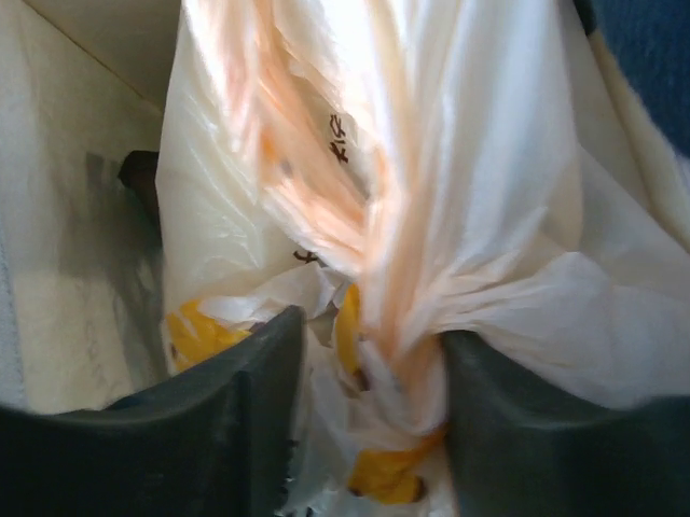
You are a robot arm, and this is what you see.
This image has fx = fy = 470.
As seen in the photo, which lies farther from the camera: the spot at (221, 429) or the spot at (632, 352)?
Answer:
the spot at (632, 352)
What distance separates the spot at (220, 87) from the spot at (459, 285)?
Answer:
3.0 in
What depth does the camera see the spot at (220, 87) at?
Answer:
4.7 in
